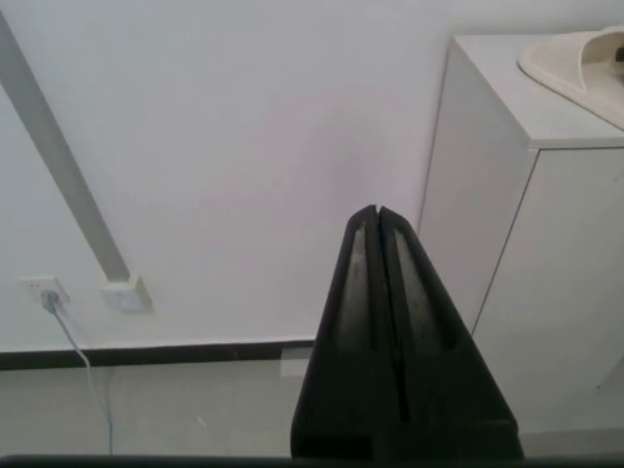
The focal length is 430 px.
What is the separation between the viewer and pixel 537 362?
63.2cm

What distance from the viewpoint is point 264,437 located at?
1.033 meters

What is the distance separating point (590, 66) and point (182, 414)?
3.611 feet

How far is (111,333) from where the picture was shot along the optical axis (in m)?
1.094

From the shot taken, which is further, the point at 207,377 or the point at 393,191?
the point at 207,377

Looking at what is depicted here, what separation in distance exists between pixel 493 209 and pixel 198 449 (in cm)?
91.0

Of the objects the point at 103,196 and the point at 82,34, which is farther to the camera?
the point at 103,196

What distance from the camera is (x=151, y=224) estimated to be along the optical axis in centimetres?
84.9

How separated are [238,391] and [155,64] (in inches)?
31.88

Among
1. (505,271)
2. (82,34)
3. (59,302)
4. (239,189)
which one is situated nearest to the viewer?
(505,271)

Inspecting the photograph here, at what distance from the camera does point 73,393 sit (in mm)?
1139

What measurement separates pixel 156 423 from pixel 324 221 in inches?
26.80

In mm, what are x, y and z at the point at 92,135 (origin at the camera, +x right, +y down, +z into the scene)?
(-356, -160, 721)

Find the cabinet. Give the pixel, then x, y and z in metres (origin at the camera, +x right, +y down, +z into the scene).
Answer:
[580, 260], at (0.311, 0.031, 0.469)

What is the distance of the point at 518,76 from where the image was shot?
47.5 centimetres

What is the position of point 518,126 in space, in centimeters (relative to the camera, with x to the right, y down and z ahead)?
(19.9, -10.4, 39.7)

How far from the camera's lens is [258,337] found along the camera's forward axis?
1111mm

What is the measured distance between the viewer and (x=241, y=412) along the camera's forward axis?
3.528 ft
